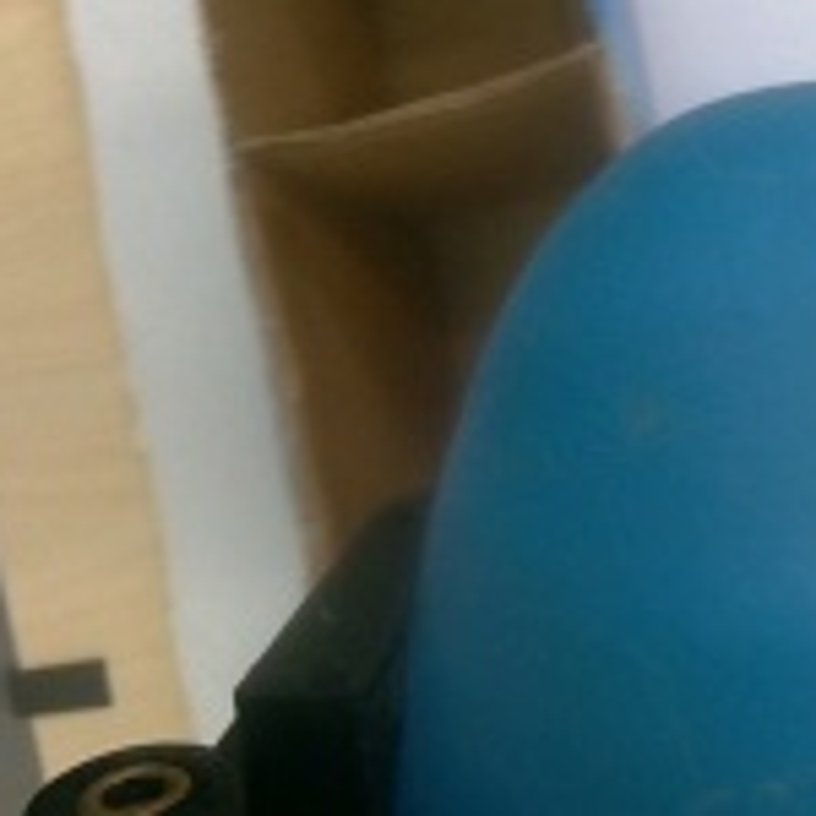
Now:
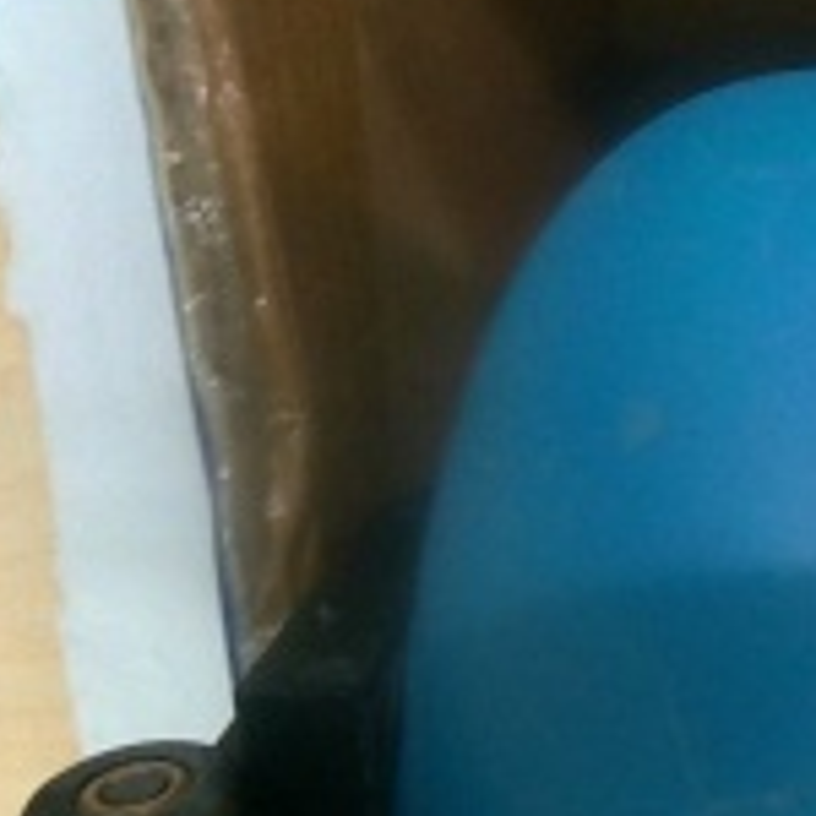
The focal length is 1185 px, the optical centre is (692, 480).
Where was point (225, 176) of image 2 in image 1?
[270, 310]
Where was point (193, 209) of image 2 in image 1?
[262, 319]
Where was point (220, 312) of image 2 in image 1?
[271, 345]
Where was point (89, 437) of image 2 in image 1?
[184, 512]
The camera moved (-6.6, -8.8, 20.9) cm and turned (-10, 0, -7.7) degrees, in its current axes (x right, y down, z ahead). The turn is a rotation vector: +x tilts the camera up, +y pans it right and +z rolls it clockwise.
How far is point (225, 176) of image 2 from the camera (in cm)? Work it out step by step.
Same point in image 1: (270, 310)
Lens distortion: small
Corrected for the turn = (270, 310) rotated by (10, 0, 7.7) degrees = (293, 33)
Parallax in y = 33 - 176 = -143 px
Pixels from centre = 33 - 480 = -447 px
Depth = (focal length × move down - pixels from centre × move ahead) / parallax = (1185 × (-8.8) - (-447) × 20.9) / (-143) = (-10428 - (-9342.3)) / (-143) = -1085.7 / (-143) = 7.6 cm
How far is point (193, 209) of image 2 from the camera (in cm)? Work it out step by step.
Same point in image 1: (262, 319)
Lens distortion: small
Corrected for the turn = (262, 319) rotated by (10, 0, 7.7) degrees = (284, 42)
Parallax in y = 42 - 209 = -167 px
Pixels from centre = 42 - 480 = -438 px
Depth = (focal length × move down - pixels from centre × move ahead) / parallax = (1185 × (-8.8) - (-438) × 20.9) / (-167) = (-10428 - (-9154.2)) / (-167) = -1273.8 / (-167) = 7.6 cm
